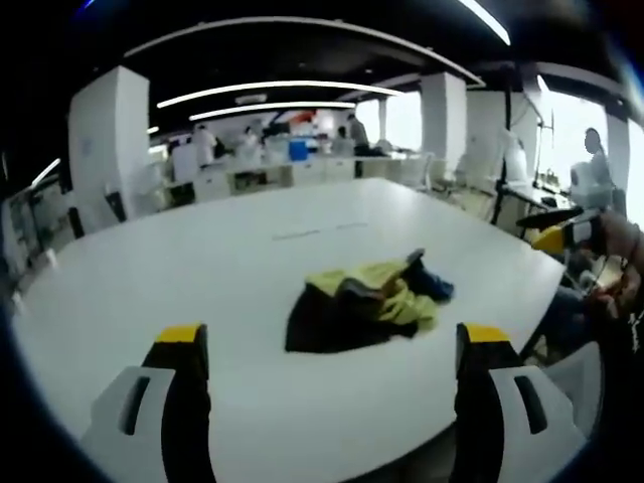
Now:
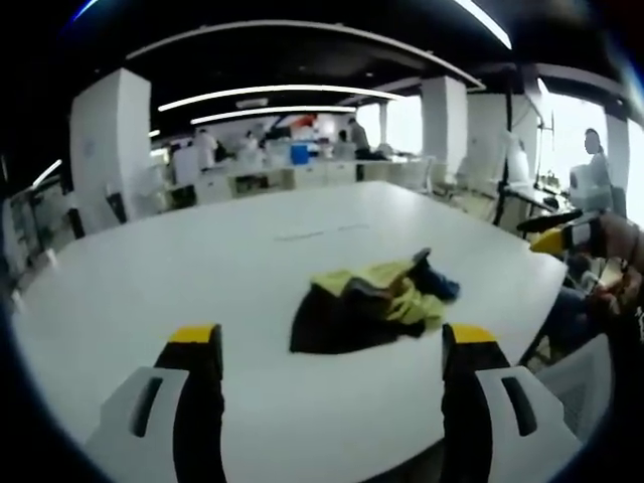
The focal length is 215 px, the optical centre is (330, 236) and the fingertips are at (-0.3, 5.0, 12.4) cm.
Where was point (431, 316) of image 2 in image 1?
[424, 317]
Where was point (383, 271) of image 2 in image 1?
[378, 271]
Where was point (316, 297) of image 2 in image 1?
[311, 297]
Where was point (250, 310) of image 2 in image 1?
[245, 309]
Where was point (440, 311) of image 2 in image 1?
[433, 312]
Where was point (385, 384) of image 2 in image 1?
[378, 384]
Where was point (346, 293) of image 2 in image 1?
[340, 293]
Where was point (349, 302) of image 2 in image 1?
[343, 302]
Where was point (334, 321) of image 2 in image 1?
[328, 321]
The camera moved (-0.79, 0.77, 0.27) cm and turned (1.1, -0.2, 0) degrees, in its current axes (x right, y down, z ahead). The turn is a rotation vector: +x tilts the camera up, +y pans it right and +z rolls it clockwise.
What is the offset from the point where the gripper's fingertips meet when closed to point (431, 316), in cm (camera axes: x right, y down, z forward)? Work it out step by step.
Same point in image 1: (424, 317)
Lens distortion: too large to triangulate
Depth by eye: about 28.6 cm
Right of the camera: about 15.5 cm
Down from the camera: about 12.3 cm
Offset = (right, down, depth) - fingertips = (15.5, 12.3, 28.6) - (-0.3, 5.0, 12.4) = (15.8, 7.3, 16.2) cm
Would closing now pinch that exact spot? no
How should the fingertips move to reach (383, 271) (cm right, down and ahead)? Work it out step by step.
Same point in image 1: (378, 271)
Lens distortion: small
With the camera's turn undone = (378, 271) rotated by (-1.1, 0.2, 0) degrees = (379, 275)
Parallax in x = 379 - 383 = -4 px, too small to triangulate
Depth by eye: about 35.7 cm
Right of the camera: about 9.2 cm
Down from the camera: about 5.9 cm
Offset = (right, down, depth) - fingertips = (9.2, 5.9, 35.7) - (-0.3, 5.0, 12.4) = (9.5, 0.9, 23.3) cm
Would closing now pinch that exact spot? no
